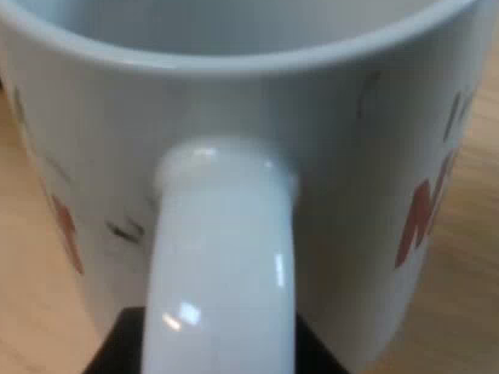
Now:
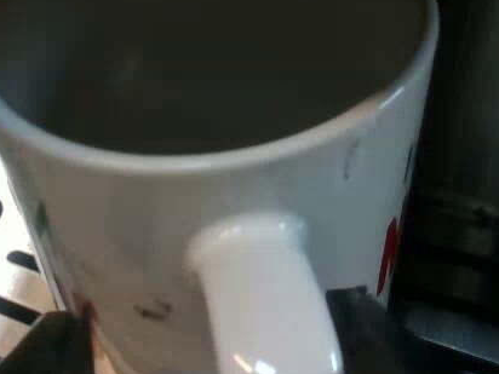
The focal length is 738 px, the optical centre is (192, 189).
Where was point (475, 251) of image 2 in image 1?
out of view
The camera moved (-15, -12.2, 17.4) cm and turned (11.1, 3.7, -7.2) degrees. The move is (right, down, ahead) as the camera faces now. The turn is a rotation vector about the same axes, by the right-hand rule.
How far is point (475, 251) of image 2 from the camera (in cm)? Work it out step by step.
Same point in image 1: out of view, so can't triangulate
Estimated depth ≈ 21.1 cm
